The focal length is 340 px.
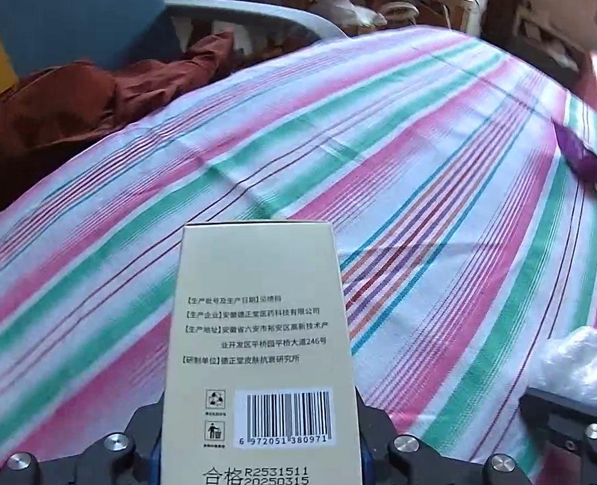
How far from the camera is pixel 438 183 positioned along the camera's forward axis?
0.671 feet

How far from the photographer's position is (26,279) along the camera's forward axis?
151mm

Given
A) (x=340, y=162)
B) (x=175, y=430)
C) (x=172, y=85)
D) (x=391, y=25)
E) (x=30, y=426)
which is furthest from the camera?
(x=391, y=25)

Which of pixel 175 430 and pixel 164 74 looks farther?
pixel 164 74

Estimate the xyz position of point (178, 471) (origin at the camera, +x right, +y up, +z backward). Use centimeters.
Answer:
(-2.8, -5.5, -6.4)

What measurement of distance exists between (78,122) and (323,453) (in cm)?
35.9

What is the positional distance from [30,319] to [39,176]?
0.167m

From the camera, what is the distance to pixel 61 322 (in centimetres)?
13.7

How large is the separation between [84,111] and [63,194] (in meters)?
0.151

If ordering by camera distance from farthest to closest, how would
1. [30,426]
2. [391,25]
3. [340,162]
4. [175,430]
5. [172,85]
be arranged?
1. [391,25]
2. [172,85]
3. [340,162]
4. [30,426]
5. [175,430]

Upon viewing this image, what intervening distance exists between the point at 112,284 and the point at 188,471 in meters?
0.116

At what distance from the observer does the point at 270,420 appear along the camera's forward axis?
0.075m

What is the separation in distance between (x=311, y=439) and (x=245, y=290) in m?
0.046

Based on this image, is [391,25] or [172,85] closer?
[172,85]

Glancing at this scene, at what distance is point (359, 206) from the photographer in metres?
0.189

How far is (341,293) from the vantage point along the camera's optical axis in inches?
3.88

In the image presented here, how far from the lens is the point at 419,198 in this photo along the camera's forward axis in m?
0.194

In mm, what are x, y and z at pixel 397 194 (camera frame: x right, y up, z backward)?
(59, 29, -196)

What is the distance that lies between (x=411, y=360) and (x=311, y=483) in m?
0.083

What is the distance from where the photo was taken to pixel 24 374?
0.385 ft

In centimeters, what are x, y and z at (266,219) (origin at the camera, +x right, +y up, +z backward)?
(-1.7, 1.3, -18.1)

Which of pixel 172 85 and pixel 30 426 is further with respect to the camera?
pixel 172 85

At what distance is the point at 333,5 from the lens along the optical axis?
769 mm
